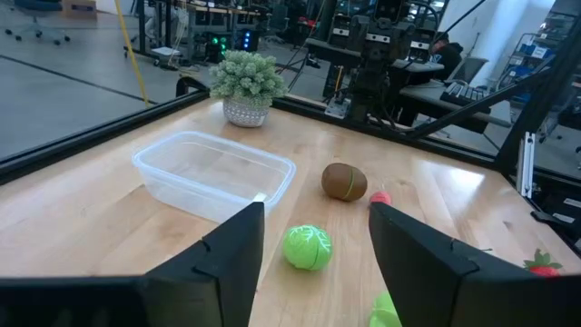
At full length, the tupperware measures close to 0.17 m.
The camera sees the tupperware at a depth of 0.42 m.
Taking depth into account, the tupperware at pixel (215,173) and the kiwi at pixel (343,182) are 0.18 m apart.
From the lens, the kiwi is about 0.41 m away.
